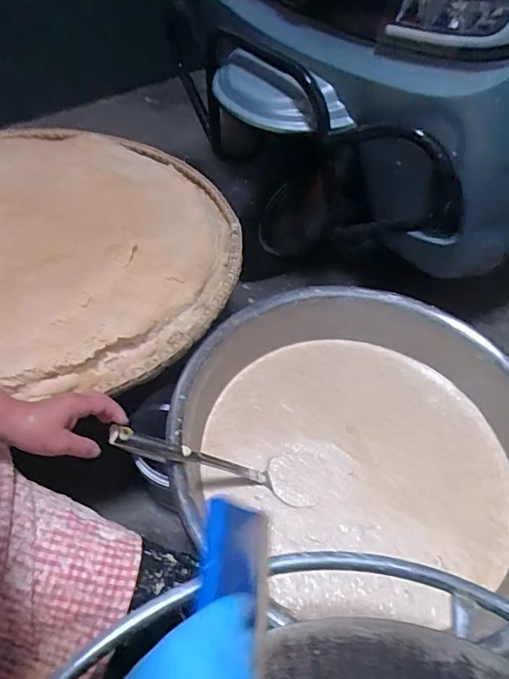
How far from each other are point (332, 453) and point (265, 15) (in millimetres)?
973

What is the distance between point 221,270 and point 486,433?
0.563m

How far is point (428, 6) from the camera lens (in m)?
0.729

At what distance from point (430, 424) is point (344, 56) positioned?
0.712m

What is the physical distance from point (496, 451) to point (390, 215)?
0.542 metres

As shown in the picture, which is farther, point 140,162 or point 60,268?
point 140,162

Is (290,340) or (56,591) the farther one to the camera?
(290,340)

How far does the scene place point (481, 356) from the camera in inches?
34.04

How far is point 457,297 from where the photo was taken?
1730 mm

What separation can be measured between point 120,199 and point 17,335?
0.441m

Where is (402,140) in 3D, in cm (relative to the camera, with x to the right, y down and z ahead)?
(27.8, -37.4, 92.5)

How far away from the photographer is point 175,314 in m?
0.837

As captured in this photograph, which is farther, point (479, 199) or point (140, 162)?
point (140, 162)

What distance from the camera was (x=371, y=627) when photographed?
0.430 metres

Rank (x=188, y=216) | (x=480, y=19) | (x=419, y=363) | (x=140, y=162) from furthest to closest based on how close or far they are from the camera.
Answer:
1. (x=140, y=162)
2. (x=188, y=216)
3. (x=419, y=363)
4. (x=480, y=19)

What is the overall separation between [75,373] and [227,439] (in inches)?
10.61

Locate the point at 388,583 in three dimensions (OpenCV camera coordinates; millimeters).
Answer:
(190, 345, 695)

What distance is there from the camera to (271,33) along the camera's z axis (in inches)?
43.78

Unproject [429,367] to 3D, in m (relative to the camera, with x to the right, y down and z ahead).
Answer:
(0.334, 0.054, 0.934)

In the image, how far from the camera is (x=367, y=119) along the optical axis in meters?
1.109

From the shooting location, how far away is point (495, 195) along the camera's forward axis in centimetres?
101.3

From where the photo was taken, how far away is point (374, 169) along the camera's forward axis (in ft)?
3.422

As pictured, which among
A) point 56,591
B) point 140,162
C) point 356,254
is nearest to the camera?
point 56,591
